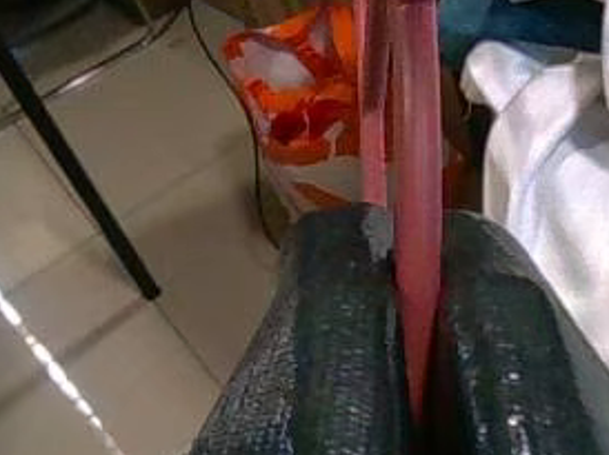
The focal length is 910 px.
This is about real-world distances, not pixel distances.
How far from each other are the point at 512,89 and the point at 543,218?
0.047 meters

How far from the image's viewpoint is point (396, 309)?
0.076 metres

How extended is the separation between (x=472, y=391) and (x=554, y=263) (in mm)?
198

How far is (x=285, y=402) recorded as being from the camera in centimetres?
6.4

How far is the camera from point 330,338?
69mm

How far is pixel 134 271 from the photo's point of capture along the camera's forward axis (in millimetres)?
1335

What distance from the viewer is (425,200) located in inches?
3.08

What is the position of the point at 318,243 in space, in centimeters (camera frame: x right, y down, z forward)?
(0.1, 0.1, 8.1)

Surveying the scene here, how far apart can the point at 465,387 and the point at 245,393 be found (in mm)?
16

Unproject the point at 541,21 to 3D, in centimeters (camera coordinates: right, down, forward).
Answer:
(7.6, -6.7, 28.5)

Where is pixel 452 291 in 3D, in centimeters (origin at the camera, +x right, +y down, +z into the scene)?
(1.2, 0.5, 7.4)

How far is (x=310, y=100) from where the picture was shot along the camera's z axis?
1.128 m

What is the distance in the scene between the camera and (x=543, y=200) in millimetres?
263

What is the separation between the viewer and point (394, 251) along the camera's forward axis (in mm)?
79

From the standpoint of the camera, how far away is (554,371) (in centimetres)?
6.5
